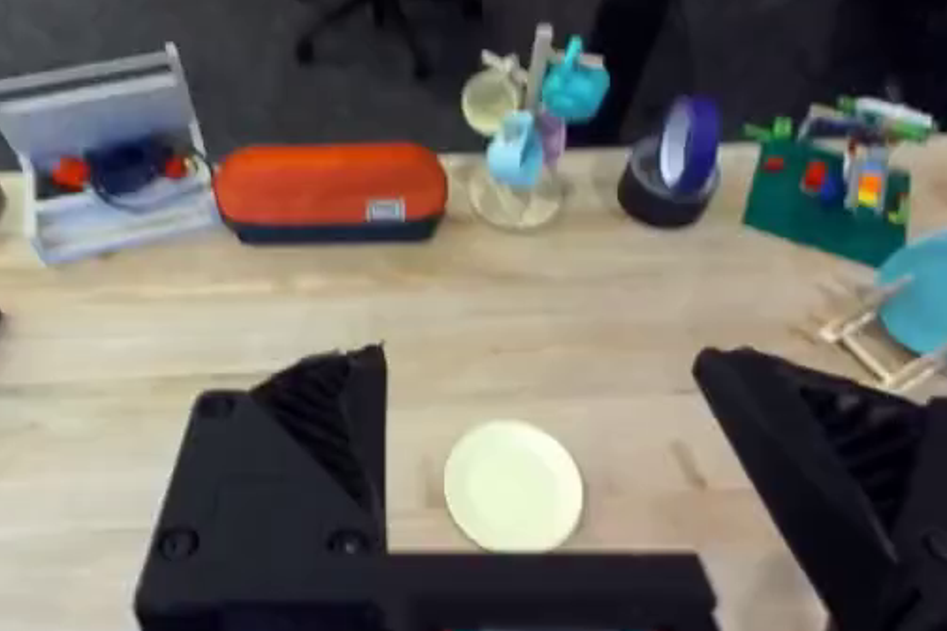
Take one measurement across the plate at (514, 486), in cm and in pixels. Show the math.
Actual size ≈ 11.5 cm
Opposite edges: (445, 485), (582, 485)
Apparent size = 582 - 445 = 137 px
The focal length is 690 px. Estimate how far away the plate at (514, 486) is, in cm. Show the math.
Depth = focal length × actual size / apparent size = 690 × 11.5 / 137 = 57.9 cm
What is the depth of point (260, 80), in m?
2.187
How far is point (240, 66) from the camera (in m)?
2.222
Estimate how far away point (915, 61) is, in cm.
211.4
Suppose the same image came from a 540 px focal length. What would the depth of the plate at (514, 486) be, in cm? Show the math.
Depth = focal length × actual size / apparent size = 540 × 11.5 / 137 = 45.3 cm
